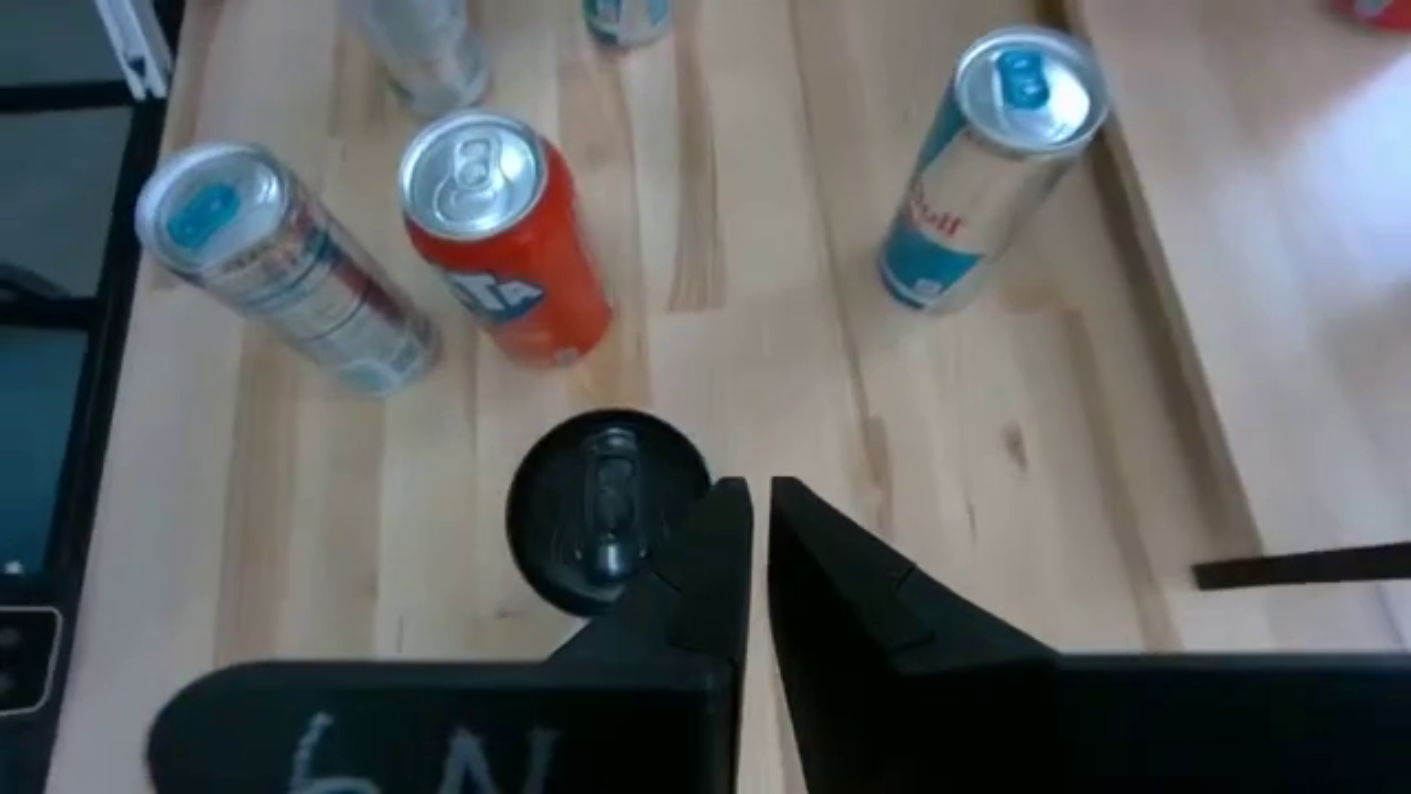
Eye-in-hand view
- Range to the blue-and-silver can located at (1021, 117) (mm)? No need to be exact.
= 241
- How wide do my fingers need to spread to hold the orange can located at (488, 179) (mm)? No need to be exact.
= 54
- the depth at the orange can located at (488, 179) (mm)? No need to be exact.
= 252
